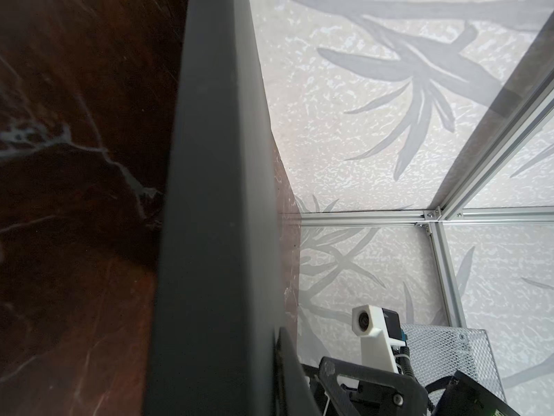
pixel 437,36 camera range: 11 in
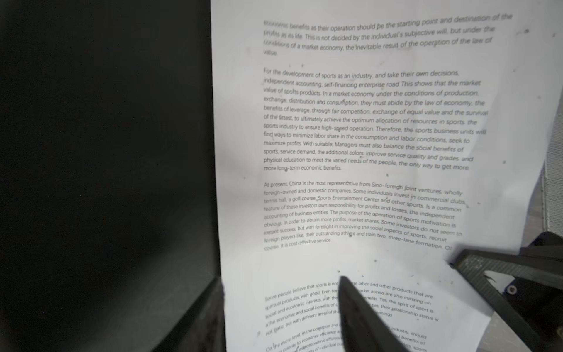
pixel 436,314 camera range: 6 in
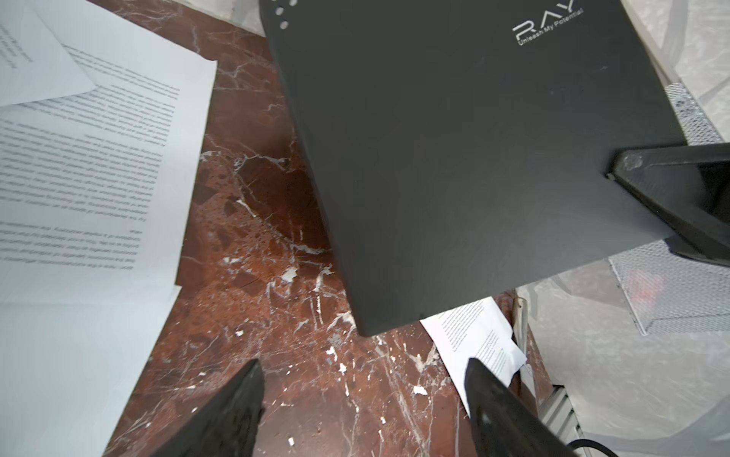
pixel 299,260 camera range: 13 in
